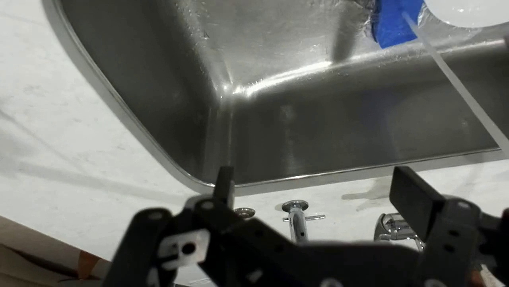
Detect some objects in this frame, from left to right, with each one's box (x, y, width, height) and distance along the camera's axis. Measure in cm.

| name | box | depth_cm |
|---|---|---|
| stainless steel sink | [45, 0, 464, 194] | 60.2 |
| chrome faucet | [282, 200, 43, 44] | 52.6 |
| blue sponge | [372, 0, 52, 48] | 50.3 |
| chrome faucet | [374, 213, 51, 38] | 48.1 |

